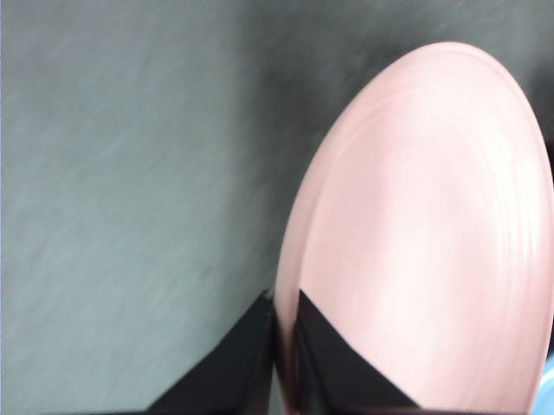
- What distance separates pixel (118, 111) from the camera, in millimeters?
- roughly 326 millimeters
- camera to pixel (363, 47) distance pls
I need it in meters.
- roughly 0.342 meters
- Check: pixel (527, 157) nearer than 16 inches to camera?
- yes
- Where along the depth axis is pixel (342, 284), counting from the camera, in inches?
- roughly 6.2 inches
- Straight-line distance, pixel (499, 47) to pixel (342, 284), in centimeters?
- roughly 31.1 centimeters
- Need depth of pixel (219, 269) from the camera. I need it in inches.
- roughly 13.0 inches
